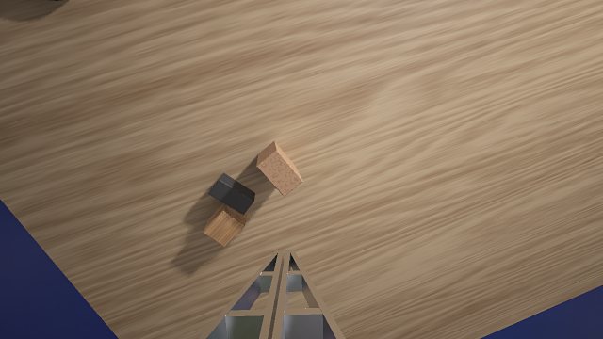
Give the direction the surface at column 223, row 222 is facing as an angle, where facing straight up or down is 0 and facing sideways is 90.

0 degrees

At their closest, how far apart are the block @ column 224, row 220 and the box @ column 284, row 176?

7cm

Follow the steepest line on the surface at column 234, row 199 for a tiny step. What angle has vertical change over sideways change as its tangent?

0 degrees

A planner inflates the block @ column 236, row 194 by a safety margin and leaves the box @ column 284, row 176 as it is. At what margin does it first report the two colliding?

4cm

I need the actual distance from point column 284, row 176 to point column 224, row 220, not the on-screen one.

10cm

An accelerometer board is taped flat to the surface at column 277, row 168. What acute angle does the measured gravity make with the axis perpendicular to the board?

0 degrees

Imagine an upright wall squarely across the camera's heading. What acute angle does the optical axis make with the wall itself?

18 degrees

